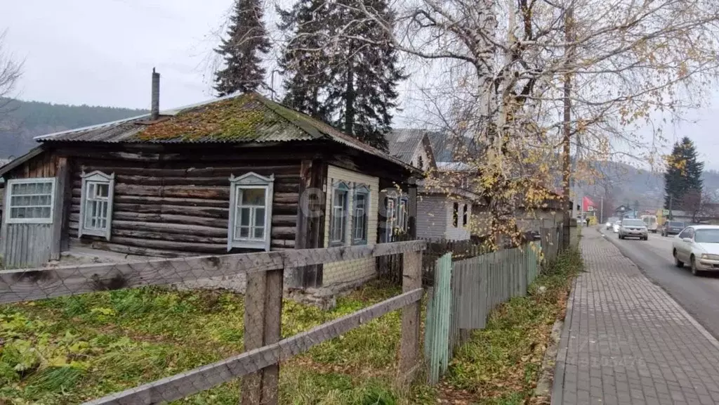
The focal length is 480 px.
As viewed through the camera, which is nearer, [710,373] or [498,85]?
[710,373]

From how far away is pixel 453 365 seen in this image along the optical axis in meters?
5.64

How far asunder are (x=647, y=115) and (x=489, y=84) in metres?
2.81

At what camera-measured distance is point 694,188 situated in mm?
74375

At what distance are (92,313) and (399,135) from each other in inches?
1140

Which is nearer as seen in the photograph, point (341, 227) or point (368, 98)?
point (341, 227)

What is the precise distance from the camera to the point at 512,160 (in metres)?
8.98

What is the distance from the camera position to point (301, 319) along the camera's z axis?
8.91 metres

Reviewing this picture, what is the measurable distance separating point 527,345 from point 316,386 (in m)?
3.52

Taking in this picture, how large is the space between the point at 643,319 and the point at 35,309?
36.3 feet

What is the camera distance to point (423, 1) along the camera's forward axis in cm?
998

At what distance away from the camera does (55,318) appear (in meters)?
8.31

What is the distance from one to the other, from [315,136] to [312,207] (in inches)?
57.6

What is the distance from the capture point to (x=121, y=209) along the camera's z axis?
38.5ft

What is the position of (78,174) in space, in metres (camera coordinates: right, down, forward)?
(-7.17, -0.71, 12.20)

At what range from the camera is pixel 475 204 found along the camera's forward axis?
406 inches

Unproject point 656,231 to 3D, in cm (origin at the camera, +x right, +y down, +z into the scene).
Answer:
(3975, 390, 6394)

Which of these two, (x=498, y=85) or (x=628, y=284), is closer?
(x=498, y=85)

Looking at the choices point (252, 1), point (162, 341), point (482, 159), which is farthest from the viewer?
point (252, 1)

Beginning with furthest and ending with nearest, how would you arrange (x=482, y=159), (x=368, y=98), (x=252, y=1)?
1. (x=368, y=98)
2. (x=252, y=1)
3. (x=482, y=159)

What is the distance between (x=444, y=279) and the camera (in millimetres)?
5172

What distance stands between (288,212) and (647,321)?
22.9 ft

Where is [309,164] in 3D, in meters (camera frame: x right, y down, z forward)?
(-1.02, -0.78, 9.73)
